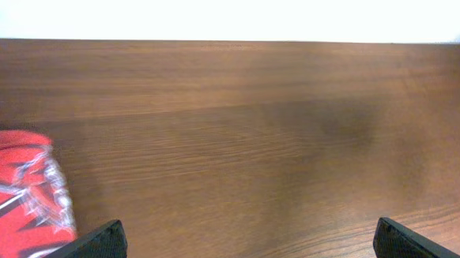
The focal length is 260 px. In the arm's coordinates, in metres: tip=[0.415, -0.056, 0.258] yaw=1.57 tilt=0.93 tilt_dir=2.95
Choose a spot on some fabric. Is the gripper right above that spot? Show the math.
Fabric: at (35, 220)
Where the gripper would land: (199, 255)
Error right in the image ≈ -0.167 m
Error up in the image ≈ 0.027 m
Image right, in the arm's axes = (cos(yaw), sin(yaw)) = (cos(1.57), sin(1.57)) = (0.001, 1.000)
Image up, in the arm's axes = (-sin(yaw), cos(yaw)) = (-1.000, 0.001)
Move = error right × image right + error up × image up = -0.167 × (0.001, 1.000) + 0.027 × (-1.000, 0.001) = (-0.027, -0.167) m
Goal = tip + move = (0.415, -0.056) + (-0.027, -0.167) = (0.388, -0.223) m
Length of the move = √((-0.027)² + (-0.167)²) = 0.169 m
Lined up (within 0.02 m)? 0.169 ≥ 0.02, so no
